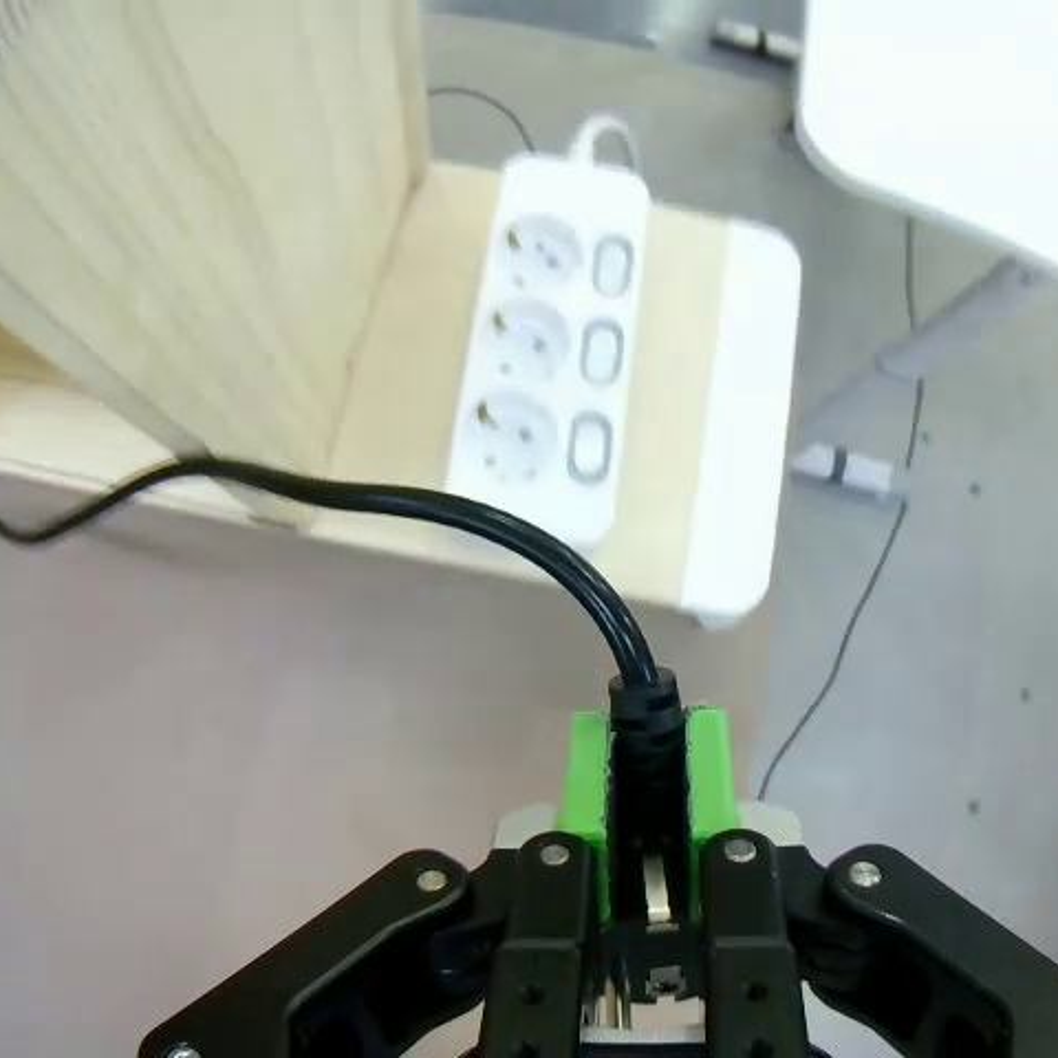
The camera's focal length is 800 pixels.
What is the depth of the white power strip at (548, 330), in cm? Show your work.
True span: about 6.7 cm
Edges: (474, 322), (634, 341)
Apparent span = sqrt((634 - 474)^2 + (341 - 322)^2) = 161 px
Distance = focal length * true span / apparent span = 800 * 6.7 / 161 = 33.3 cm
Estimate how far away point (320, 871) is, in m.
0.357
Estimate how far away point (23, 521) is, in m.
0.349
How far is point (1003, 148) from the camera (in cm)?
51.7
